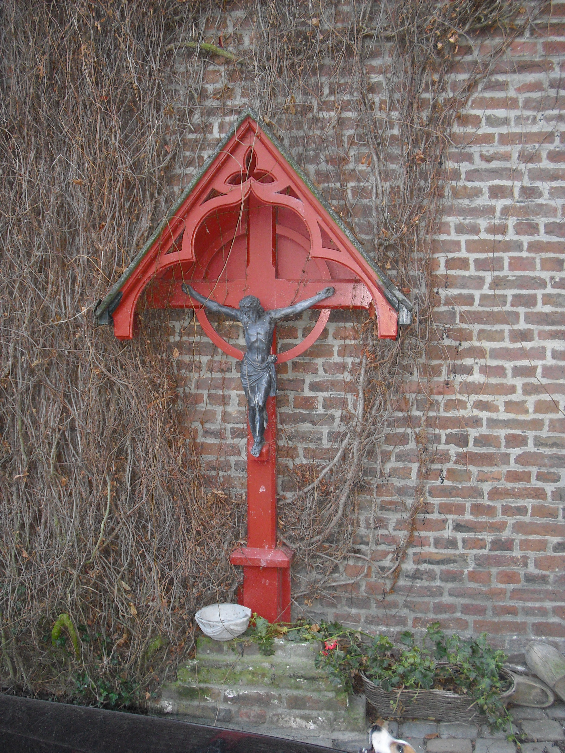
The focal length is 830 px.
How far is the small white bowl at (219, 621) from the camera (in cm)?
315.6
